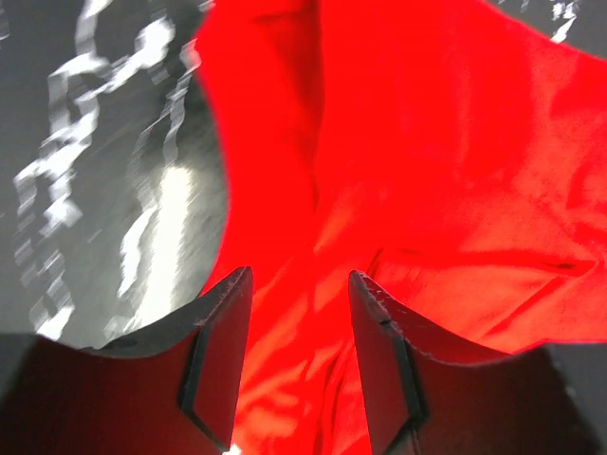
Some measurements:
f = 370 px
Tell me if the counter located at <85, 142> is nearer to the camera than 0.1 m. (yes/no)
no
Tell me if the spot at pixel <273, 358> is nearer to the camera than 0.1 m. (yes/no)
no
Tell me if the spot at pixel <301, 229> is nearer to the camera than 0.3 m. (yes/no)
yes
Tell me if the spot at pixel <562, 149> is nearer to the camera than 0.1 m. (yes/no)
no
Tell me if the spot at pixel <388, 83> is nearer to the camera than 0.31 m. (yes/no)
yes
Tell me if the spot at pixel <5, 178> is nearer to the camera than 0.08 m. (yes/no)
no
